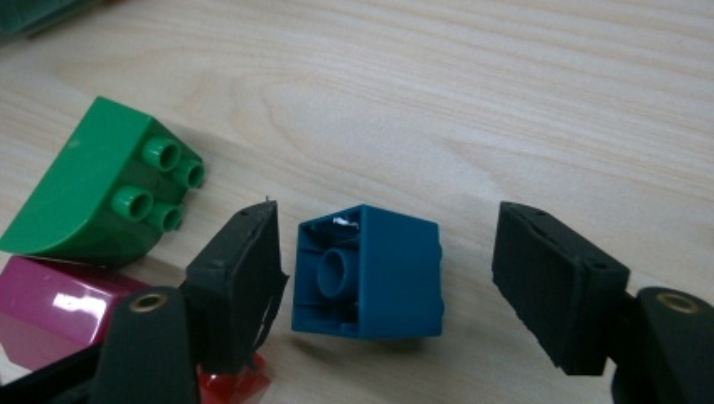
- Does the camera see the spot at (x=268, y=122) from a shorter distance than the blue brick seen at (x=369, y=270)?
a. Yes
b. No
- b
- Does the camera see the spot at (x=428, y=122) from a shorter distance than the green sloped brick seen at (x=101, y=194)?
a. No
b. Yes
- a
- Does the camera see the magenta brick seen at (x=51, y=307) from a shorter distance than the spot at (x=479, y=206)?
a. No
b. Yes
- b
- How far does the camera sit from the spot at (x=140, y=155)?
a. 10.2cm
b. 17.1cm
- a
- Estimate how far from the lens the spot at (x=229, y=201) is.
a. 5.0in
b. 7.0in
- a
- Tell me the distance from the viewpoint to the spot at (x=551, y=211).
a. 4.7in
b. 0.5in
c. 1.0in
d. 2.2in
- a
